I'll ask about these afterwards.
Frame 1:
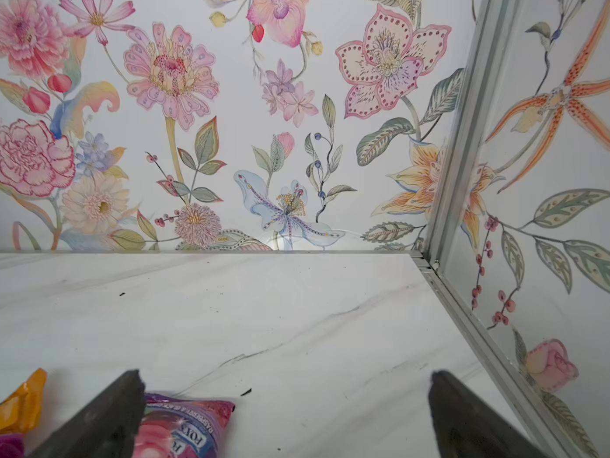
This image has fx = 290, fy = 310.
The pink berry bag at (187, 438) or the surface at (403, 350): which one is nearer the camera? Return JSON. {"answer": "pink berry bag at (187, 438)"}
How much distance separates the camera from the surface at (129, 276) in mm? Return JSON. {"answer_mm": 475}
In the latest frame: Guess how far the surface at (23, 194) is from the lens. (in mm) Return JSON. {"answer_mm": 516}
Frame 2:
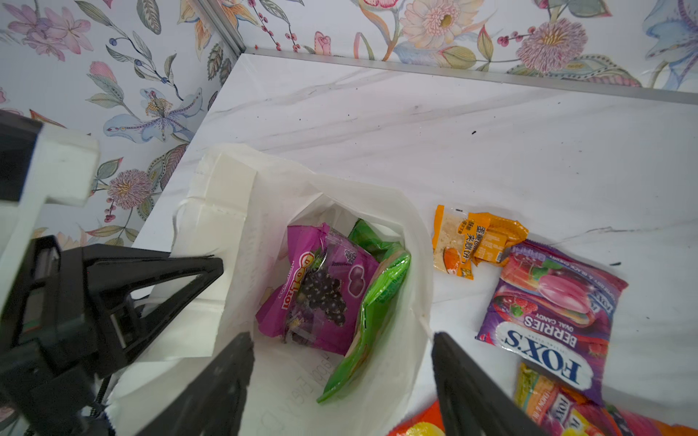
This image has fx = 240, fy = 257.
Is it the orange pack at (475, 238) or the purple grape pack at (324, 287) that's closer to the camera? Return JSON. {"answer": "purple grape pack"}
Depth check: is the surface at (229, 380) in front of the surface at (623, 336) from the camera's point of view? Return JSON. {"answer": true}
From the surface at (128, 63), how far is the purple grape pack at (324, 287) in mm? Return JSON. {"answer_mm": 617}
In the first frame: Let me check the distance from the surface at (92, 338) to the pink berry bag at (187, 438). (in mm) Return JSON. {"answer_mm": 220}
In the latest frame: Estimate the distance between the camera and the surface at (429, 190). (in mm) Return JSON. {"answer_mm": 422}
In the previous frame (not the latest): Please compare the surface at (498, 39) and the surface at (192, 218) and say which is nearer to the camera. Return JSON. {"answer": "surface at (498, 39)"}
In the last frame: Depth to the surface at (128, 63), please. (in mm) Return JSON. {"answer_mm": 513}
